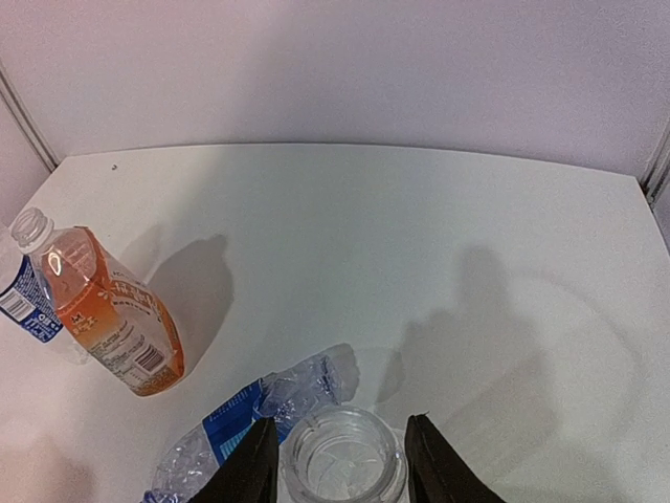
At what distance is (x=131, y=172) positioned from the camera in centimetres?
53.4

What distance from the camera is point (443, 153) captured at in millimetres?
454

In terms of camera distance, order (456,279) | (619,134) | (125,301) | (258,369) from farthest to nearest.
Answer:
(619,134)
(456,279)
(258,369)
(125,301)

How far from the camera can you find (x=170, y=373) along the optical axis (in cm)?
27.4

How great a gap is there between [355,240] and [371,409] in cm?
17.7

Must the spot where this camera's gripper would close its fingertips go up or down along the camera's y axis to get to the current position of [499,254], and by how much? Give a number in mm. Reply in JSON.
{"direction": "up", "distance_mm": 49}

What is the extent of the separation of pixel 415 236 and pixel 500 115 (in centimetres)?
20.5

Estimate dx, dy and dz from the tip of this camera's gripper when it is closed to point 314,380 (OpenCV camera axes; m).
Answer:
(-0.018, 0.043, 0.157)

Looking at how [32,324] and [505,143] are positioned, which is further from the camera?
[505,143]

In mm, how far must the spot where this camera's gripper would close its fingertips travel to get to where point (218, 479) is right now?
41

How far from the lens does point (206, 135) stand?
1.748 feet

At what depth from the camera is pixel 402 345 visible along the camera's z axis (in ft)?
0.980

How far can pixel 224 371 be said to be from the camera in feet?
0.987

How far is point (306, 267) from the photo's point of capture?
364mm

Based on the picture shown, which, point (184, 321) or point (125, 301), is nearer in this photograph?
point (125, 301)

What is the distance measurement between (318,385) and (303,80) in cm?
36.7

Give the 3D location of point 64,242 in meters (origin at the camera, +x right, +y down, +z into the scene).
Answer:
(-0.189, -0.005, 0.198)

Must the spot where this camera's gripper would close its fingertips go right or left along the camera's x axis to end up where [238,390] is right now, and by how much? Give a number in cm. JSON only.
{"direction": "left", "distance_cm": 8.7}

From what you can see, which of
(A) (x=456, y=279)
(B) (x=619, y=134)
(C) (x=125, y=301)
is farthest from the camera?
(B) (x=619, y=134)

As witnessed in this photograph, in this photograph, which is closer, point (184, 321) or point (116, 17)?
point (184, 321)

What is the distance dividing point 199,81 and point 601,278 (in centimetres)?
57.0

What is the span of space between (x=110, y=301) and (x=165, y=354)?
78mm

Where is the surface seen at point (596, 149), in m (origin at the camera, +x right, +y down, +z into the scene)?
(0.362, -0.141, 0.395)

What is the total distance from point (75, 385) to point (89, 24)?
509mm

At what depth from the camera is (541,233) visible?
0.353 metres

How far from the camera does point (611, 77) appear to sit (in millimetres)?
309

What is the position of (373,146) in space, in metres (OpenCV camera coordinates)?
(0.050, -0.144, 0.479)
